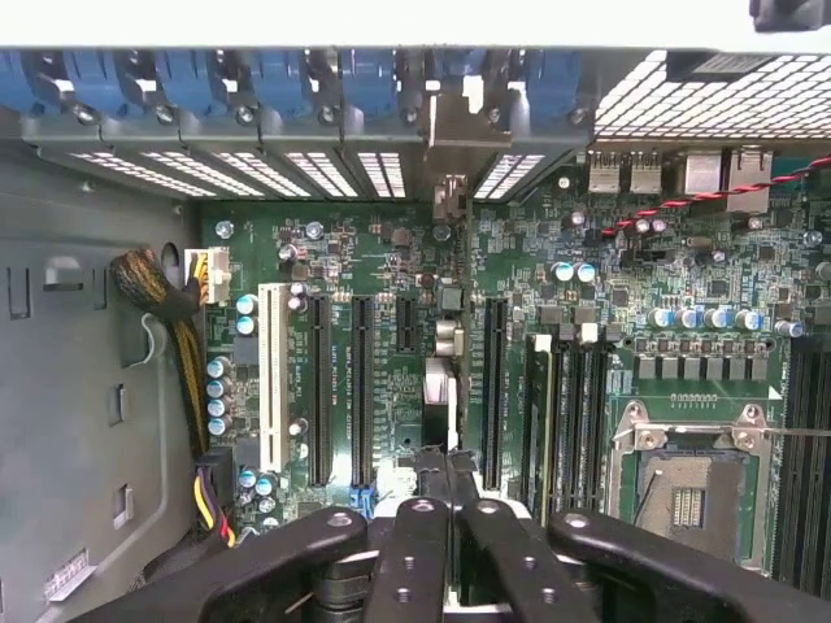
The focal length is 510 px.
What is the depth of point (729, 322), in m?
0.234
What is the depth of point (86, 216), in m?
0.164
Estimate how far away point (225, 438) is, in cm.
24.2
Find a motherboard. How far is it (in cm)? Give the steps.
Pixel: (592, 340)
Opposite edges: (205, 329), (794, 379)
Size in pixels = √((794 − 205)² + (379 − 329)²) = 591 px
Real size ≈ 27.7 cm
Depth = focal length × real size / size in pixels = 510 × 27.7 / 591 = 23.9 cm
